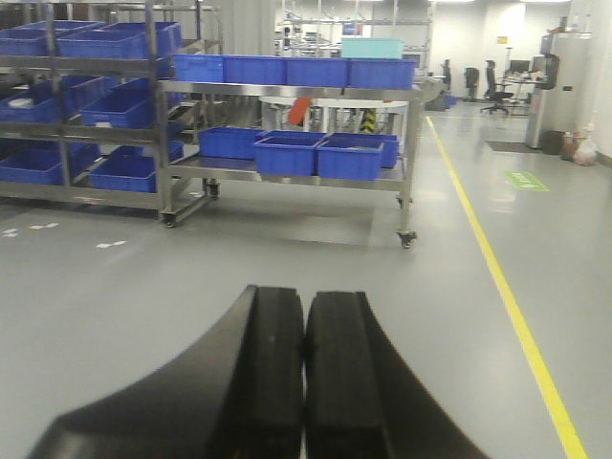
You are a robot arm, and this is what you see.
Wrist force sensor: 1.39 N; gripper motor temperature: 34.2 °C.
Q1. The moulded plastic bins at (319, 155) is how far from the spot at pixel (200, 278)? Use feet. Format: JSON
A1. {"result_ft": 2.9}

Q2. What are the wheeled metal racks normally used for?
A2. They are used for storing and moving things around.

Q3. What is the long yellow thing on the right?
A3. It is a line marked on the floor.

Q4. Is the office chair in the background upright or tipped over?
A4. Upright.

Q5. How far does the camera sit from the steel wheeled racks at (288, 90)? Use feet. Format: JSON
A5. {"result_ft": 8.1}

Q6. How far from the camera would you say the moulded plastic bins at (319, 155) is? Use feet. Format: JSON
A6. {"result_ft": 8.2}

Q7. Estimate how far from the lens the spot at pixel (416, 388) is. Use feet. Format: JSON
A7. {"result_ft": 0.3}

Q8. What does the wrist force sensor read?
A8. 1.39 N.

